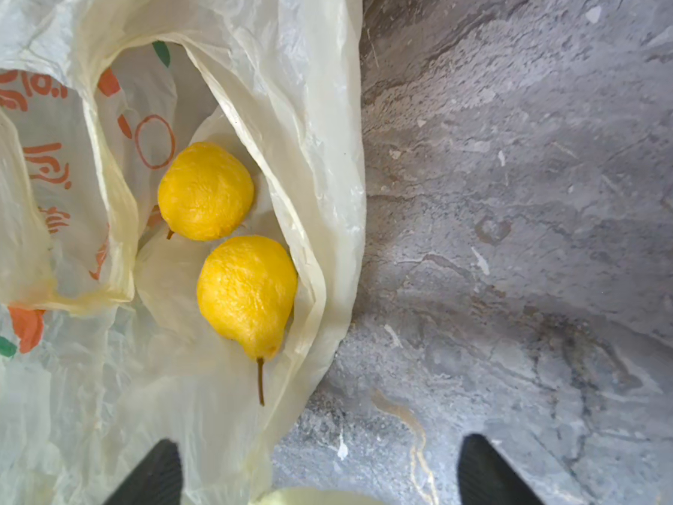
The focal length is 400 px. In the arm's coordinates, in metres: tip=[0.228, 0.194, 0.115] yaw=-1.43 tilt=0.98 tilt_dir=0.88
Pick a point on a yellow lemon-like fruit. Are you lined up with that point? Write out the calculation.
Yellow lemon-like fruit: pixel (205, 185)
Going straight down, the gripper lands at: (485, 396)
Offset right in the image ≈ -0.127 m
Offset up in the image ≈ 0.099 m
Image right, in the arm's axes = (cos(yaw), sin(yaw)) = (cos(-1.43), sin(-1.43)) = (0.140, -0.990)
Image up, in the arm's axes = (-sin(yaw), cos(yaw)) = (0.990, 0.140)
Move = offset right × image right + offset up × image up = -0.127 × (0.140, -0.990) + 0.099 × (0.990, 0.140) = (0.080, 0.140) m
Goal = tip + move = (0.228, 0.194) + (0.080, 0.140) = (0.308, 0.334) m
Distance to move = √(0.080² + 0.140²) = 0.161 m
Lined up (within 0.02 m)? 0.161 ≥ 0.02, so no
